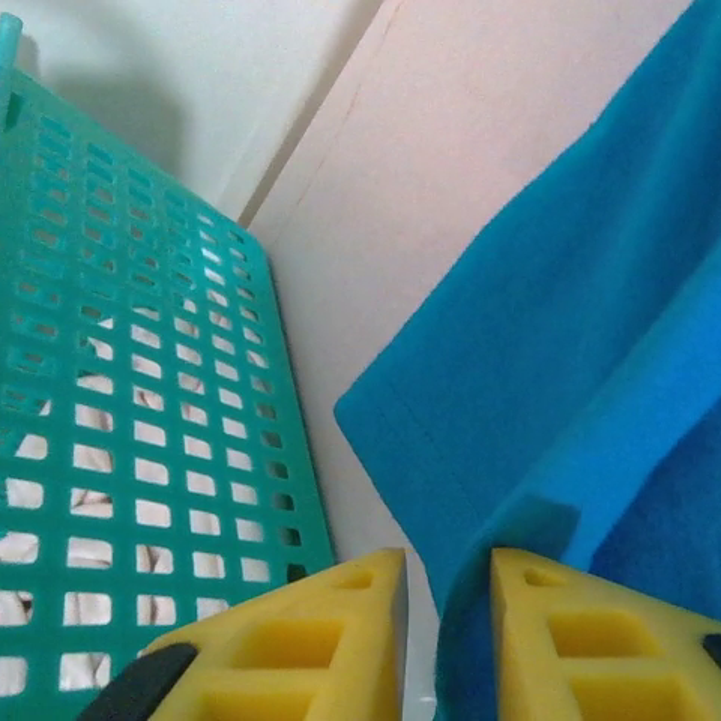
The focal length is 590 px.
The blue cloth at <612, 334> would fall on which page of a book spread, left or right, if the image is printed as-is?
right
Would pulling the blue cloth at <612, 334> to the right bring it closer to the centre of the photo?
no
Within the frame, could more equal-width items be lined up side by side to the right of the basket at <114, 301> than to its left?
yes
